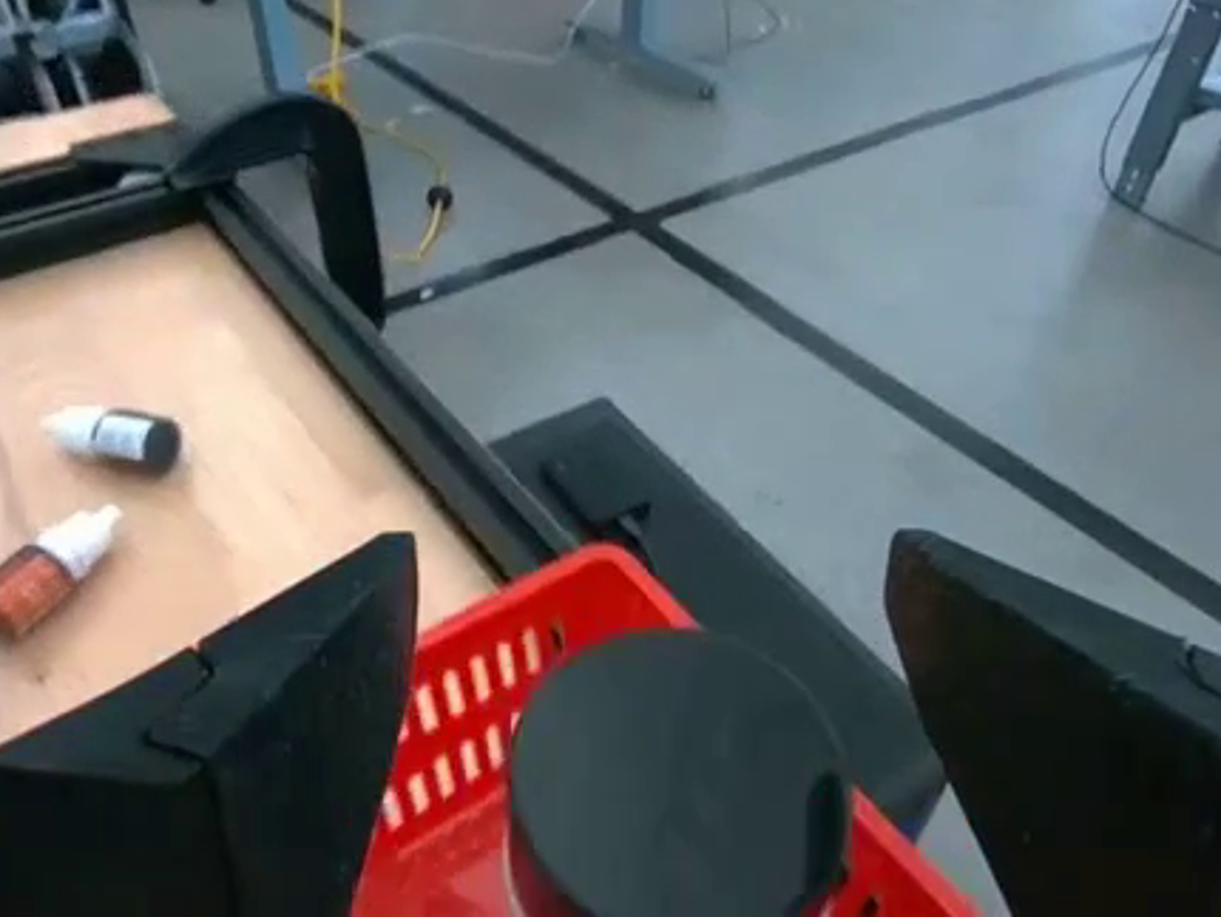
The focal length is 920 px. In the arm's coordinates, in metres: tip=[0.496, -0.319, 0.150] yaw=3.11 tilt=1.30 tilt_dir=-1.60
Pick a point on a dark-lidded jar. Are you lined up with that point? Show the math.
Dark-lidded jar: at (677, 750)
Going straight down, the gripper lands at: (641, 704)
Error right in the picture ≈ 0.004 m
Error up in the picture ≈ -0.007 m
Picture right, in the arm's axes = (cos(yaw), sin(yaw)) = (cos(3.11), sin(3.11)) = (-1.000, 0.032)
Picture up, in the arm's axes = (-sin(yaw), cos(yaw)) = (-0.032, -1.000)
Move = error right × picture right + error up × picture up = 0.004 × (-1.000, 0.032) + (-0.007) × (-0.032, -1.000) = (-0.004, 0.007) m
Target = tip + move = (0.496, -0.319) + (-0.004, 0.007) = (0.492, -0.312) m
Distance to move = √((-0.004)² + 0.007²) = 0.008 m
Lined up (within 0.02 m)? 0.008 < 0.02, so yes
